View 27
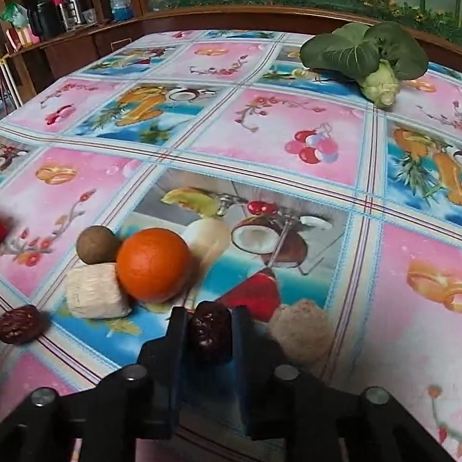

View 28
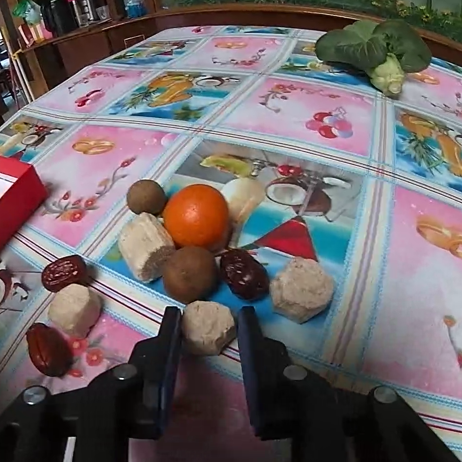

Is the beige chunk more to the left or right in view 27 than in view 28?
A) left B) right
A
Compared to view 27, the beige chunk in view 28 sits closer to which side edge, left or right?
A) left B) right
B
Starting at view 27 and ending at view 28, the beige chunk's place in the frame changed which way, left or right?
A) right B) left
A
